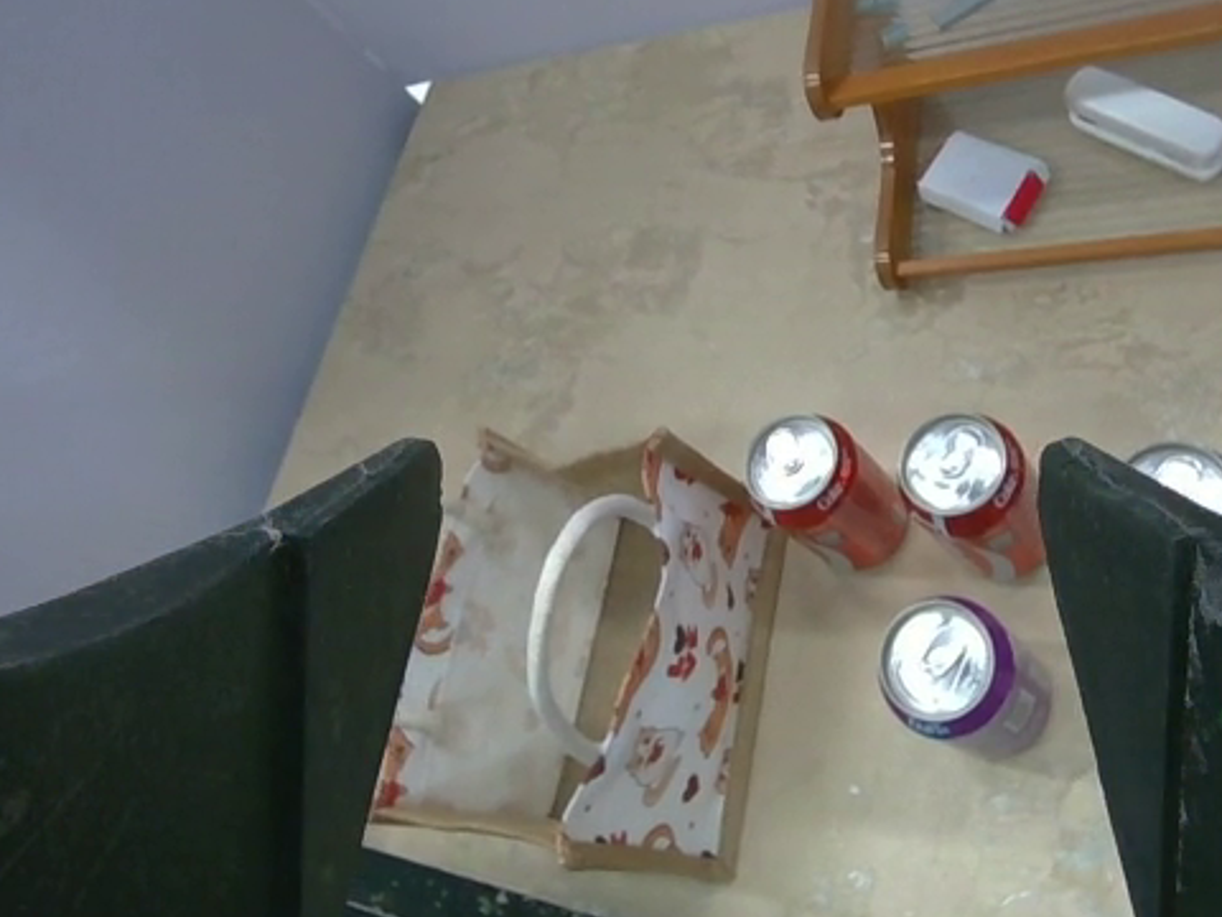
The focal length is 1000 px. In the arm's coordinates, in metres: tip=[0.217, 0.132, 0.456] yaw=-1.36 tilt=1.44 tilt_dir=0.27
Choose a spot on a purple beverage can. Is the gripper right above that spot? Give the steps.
Purple beverage can: pixel (1192, 469)
Spot straight below the gripper: (1137, 796)
Gap right in the image ≈ 0.061 m
Gap up in the image ≈ 0.119 m
Image right, in the arm's axes = (cos(yaw), sin(yaw)) = (cos(-1.36), sin(-1.36)) = (0.209, -0.978)
Image up, in the arm's axes = (-sin(yaw), cos(yaw)) = (0.978, 0.209)
Move = gap right × image right + gap up × image up = 0.061 × (0.209, -0.978) + 0.119 × (0.978, 0.209) = (0.129, -0.035) m
Target = tip + move = (0.217, 0.132) + (0.129, -0.035) = (0.346, 0.097) m
Length of the move = √(0.129² + (-0.035)²) = 0.134 m
Lined up (within 0.02 m)? 0.134 ≥ 0.02, so no
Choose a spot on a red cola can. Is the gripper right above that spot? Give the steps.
Red cola can: pixel (818, 487)
Spot straight below the gripper: (1137, 796)
Gap right in the image ≈ -0.117 m
Gap up in the image ≈ 0.143 m
Image right, in the arm's axes = (cos(yaw), sin(yaw)) = (cos(-1.36), sin(-1.36)) = (0.209, -0.978)
Image up, in the arm's axes = (-sin(yaw), cos(yaw)) = (0.978, 0.209)
Move = gap right × image right + gap up × image up = -0.117 × (0.209, -0.978) + 0.143 × (0.978, 0.209) = (0.115, 0.144) m
Target = tip + move = (0.217, 0.132) + (0.115, 0.144) = (0.332, 0.276) m
Length of the move = √(0.115² + 0.144²) = 0.184 m
Lined up (within 0.02 m)? 0.184 ≥ 0.02, so no
